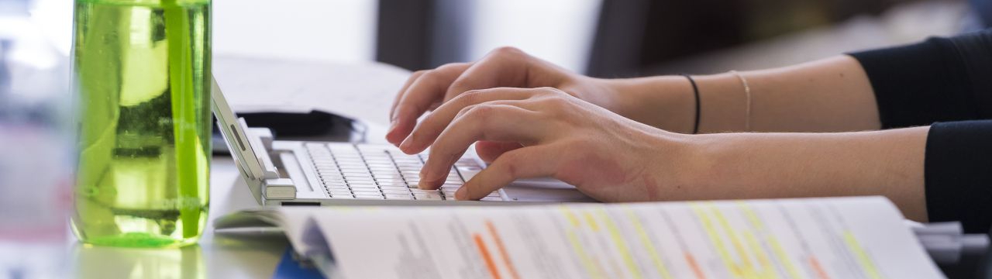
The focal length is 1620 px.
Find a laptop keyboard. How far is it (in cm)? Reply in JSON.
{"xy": [383, 173], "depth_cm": 104.6}
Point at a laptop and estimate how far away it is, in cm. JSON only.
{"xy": [357, 170], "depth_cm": 105.2}
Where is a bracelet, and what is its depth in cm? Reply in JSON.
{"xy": [697, 102], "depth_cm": 129.3}
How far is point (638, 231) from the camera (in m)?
0.833
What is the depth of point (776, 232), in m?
0.844
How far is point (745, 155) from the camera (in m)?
0.986
